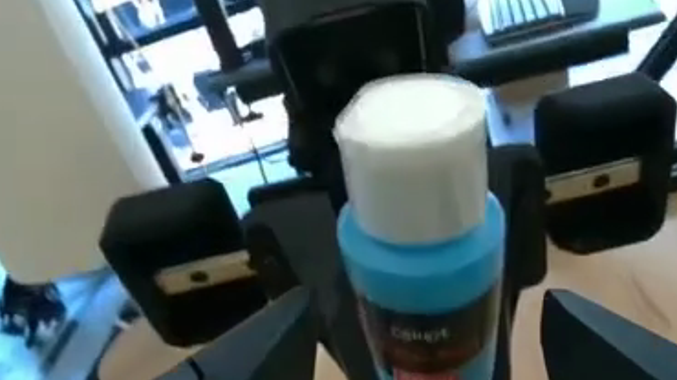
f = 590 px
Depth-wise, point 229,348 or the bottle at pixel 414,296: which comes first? point 229,348
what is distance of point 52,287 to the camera approx. 2731 millimetres
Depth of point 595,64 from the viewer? approx. 945 millimetres
